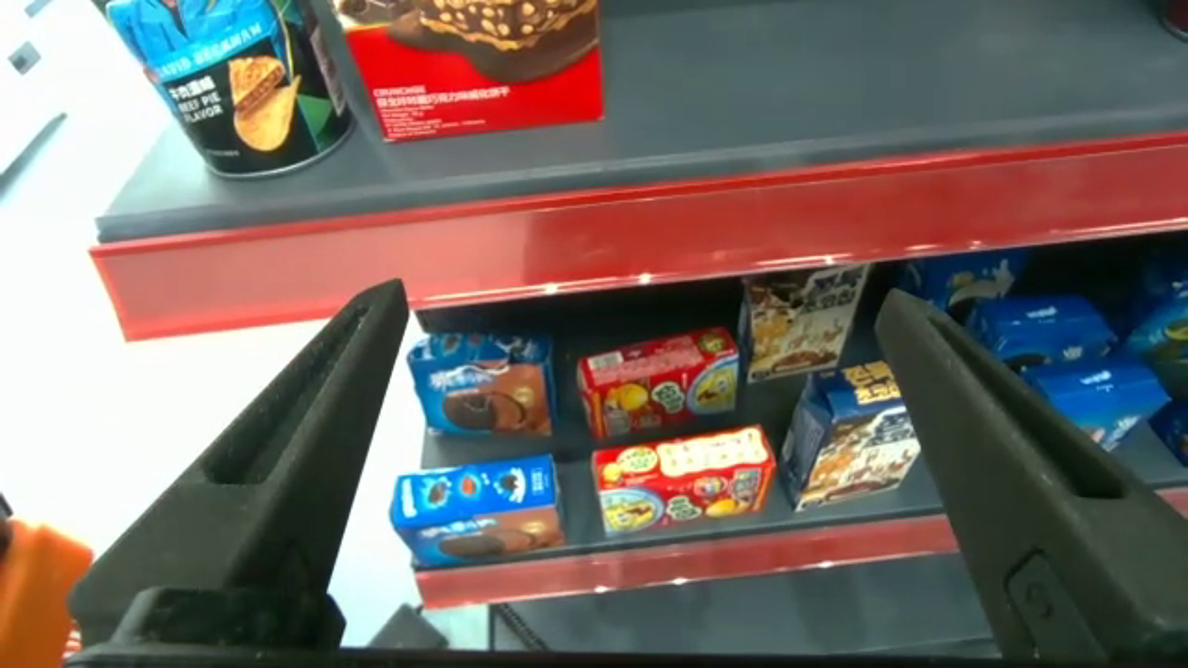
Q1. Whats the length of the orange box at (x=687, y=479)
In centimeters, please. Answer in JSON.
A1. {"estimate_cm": 14.2}

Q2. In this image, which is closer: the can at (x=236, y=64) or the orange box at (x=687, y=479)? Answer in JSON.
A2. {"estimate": "can"}

